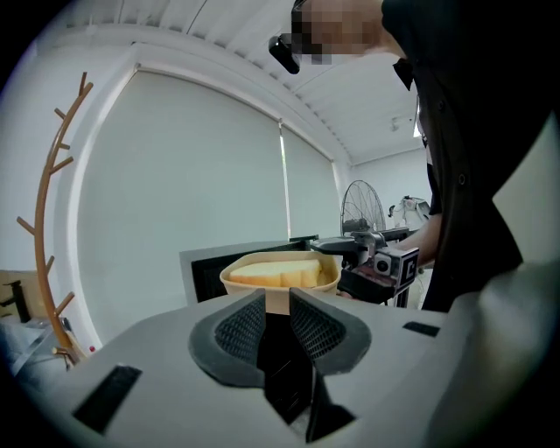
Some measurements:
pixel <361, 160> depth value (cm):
284.8
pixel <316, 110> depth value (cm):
162.5
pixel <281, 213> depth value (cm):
137.3
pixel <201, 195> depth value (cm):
82.0
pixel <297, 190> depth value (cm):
159.7
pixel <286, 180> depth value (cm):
147.3
